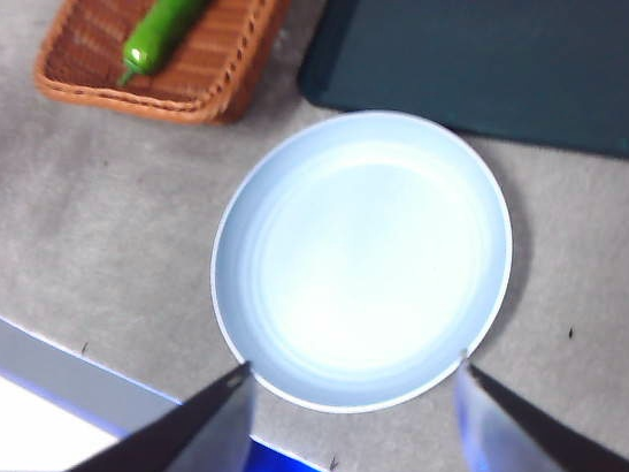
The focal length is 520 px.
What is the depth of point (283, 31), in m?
0.431
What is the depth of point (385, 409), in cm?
32.2
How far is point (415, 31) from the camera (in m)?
0.387
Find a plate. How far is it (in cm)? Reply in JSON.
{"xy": [361, 258], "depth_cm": 35.3}
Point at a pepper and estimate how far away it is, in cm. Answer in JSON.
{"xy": [167, 22], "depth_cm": 42.3}
